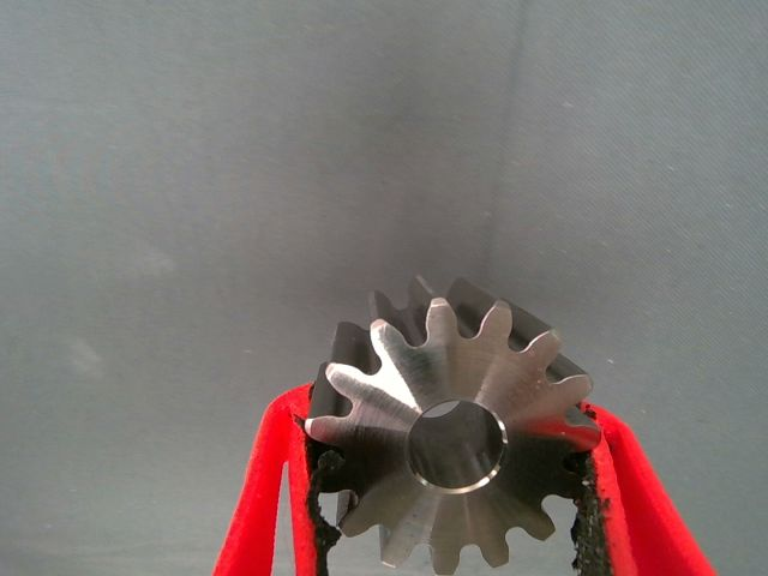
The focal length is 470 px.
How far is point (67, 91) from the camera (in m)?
0.157
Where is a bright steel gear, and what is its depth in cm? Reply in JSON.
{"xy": [457, 437], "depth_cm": 8.1}
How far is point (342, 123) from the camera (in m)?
0.159
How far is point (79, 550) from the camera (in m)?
0.265
